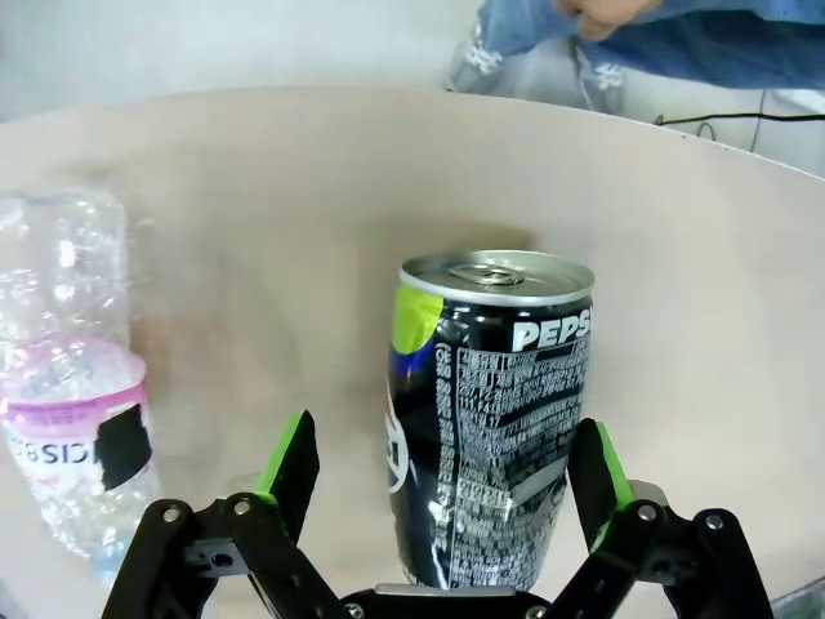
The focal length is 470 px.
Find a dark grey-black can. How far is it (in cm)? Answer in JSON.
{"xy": [493, 413], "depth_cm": 10.9}
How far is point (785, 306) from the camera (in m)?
0.15
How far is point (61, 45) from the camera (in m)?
0.57
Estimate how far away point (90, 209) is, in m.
0.12
